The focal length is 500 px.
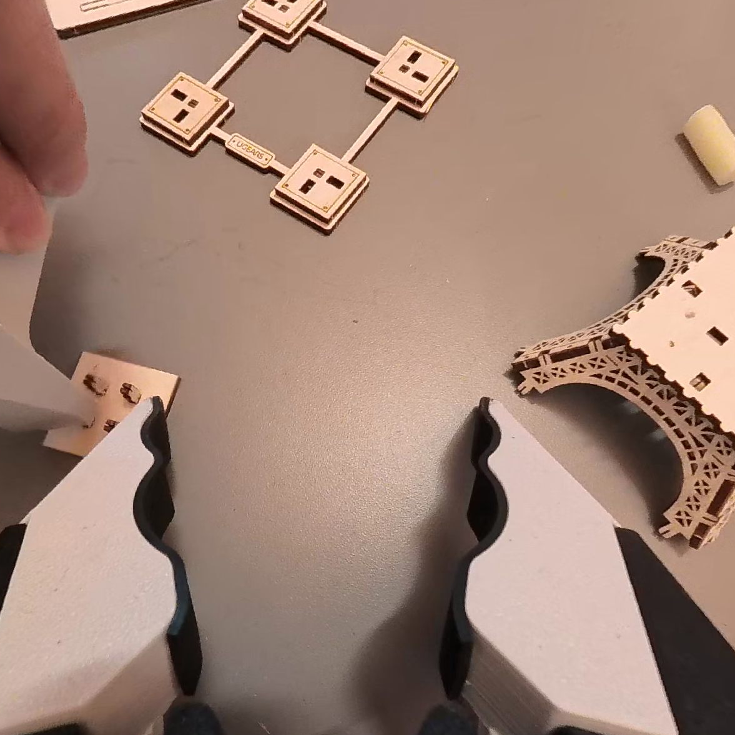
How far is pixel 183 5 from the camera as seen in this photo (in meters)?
0.218

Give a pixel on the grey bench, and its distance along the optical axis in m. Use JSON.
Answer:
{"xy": [305, 311], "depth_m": 0.166}

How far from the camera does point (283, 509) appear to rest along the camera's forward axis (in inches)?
5.49

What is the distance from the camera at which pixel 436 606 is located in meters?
0.131

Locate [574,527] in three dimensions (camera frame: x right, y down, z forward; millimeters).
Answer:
(35, 29, 87)

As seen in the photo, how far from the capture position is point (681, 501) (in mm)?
137

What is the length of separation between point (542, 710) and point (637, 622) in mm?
21

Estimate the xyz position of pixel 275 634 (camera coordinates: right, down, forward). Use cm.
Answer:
(-2.5, 7.3, 12.5)

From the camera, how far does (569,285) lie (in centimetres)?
17.6

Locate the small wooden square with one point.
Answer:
(136, 386)

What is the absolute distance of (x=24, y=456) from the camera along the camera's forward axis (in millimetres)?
140

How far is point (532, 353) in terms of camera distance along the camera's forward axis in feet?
0.504

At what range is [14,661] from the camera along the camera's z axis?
5.6 cm
